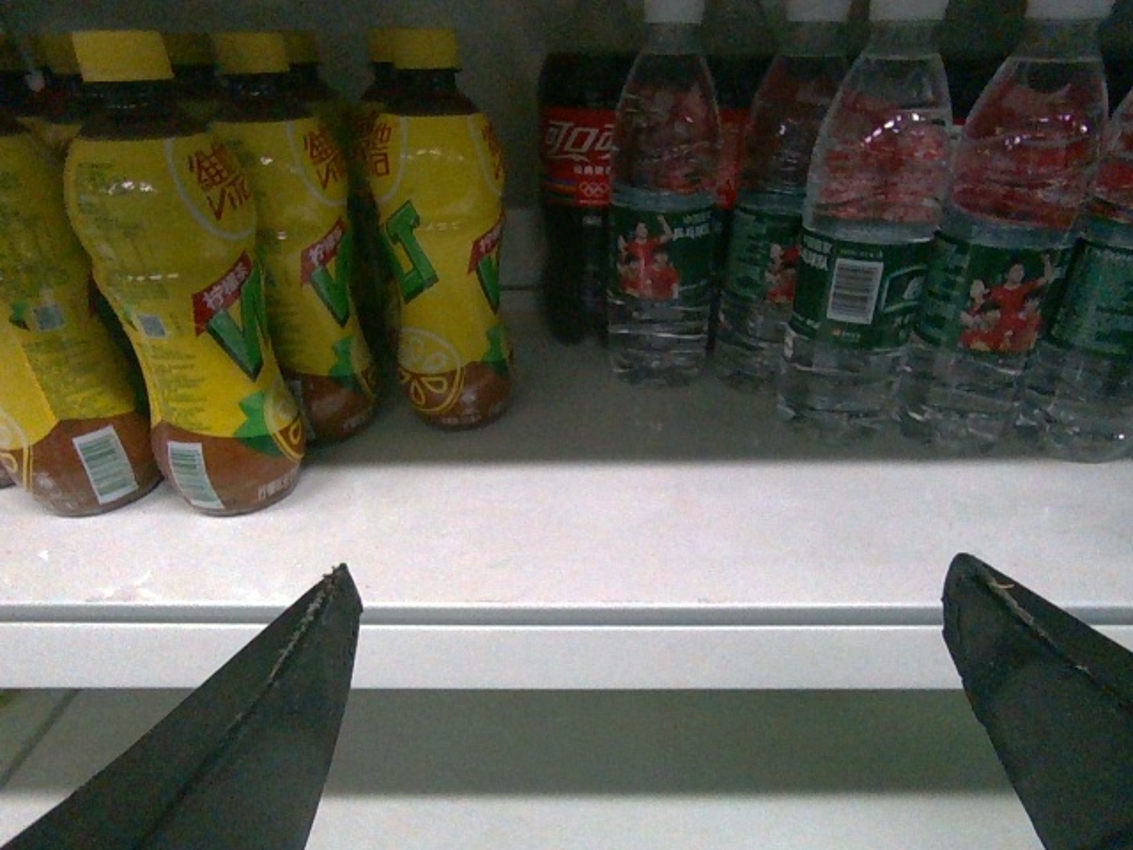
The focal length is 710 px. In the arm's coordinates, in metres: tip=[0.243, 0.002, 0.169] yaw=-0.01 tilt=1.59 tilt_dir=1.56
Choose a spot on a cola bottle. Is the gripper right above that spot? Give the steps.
Cola bottle: pixel (576, 177)
Where the gripper would land: below the picture
Offset right in the picture ≈ -0.012 m
Offset up in the picture ≈ 0.400 m
Picture right, in the arm's axes = (cos(yaw), sin(yaw)) = (cos(-0.01), sin(-0.01)) = (1.000, -0.010)
Picture up, in the arm's axes = (-sin(yaw), cos(yaw)) = (0.010, 1.000)
Move = offset right × picture right + offset up × picture up = -0.012 × (1.000, -0.010) + 0.400 × (0.010, 1.000) = (-0.008, 0.400) m
Goal = tip + move = (0.243, 0.002) + (-0.008, 0.400) = (0.235, 0.402) m
Length of the move = √((-0.008)² + 0.400²) = 0.400 m
Lined up (within 0.02 m)? 0.400 ≥ 0.02, so no
